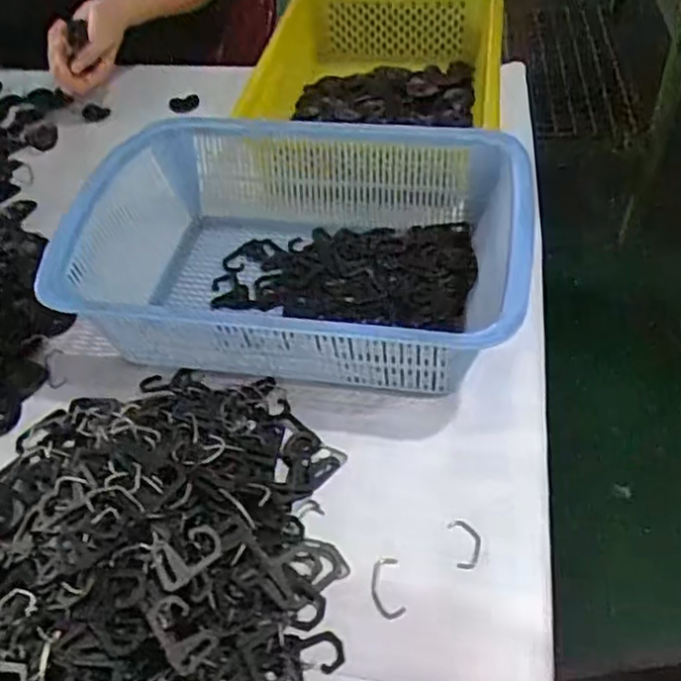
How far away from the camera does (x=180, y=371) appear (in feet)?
1.883

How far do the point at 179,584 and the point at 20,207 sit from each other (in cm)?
47.1

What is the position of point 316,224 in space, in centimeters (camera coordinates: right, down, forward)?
(-2.4, -11.3, 69.9)

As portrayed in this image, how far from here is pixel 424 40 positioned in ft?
3.031

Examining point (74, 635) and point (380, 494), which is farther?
point (380, 494)

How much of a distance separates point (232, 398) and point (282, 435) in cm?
5.0

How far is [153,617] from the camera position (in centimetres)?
40.8

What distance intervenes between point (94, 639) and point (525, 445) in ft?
1.022

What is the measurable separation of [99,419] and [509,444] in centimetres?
31.0

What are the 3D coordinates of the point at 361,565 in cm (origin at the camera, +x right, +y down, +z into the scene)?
(1.4, 14.7, 46.7)

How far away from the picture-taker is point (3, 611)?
42.6 centimetres

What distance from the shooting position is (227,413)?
0.533 meters

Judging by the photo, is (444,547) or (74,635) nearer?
(74,635)

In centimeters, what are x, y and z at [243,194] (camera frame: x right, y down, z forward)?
(-9.4, -14.0, 68.7)

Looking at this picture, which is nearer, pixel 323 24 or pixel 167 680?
pixel 167 680

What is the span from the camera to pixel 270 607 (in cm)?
43.8

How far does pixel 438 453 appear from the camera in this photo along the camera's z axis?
52.3 centimetres

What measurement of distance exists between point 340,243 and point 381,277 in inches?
2.52

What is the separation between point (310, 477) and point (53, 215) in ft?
1.330

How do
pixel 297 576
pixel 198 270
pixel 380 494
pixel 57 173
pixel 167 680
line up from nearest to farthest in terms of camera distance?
pixel 167 680 < pixel 297 576 < pixel 380 494 < pixel 198 270 < pixel 57 173

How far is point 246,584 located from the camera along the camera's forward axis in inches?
17.29

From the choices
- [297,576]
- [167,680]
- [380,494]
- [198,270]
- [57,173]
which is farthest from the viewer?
[57,173]

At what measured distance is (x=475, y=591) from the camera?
45.2 centimetres
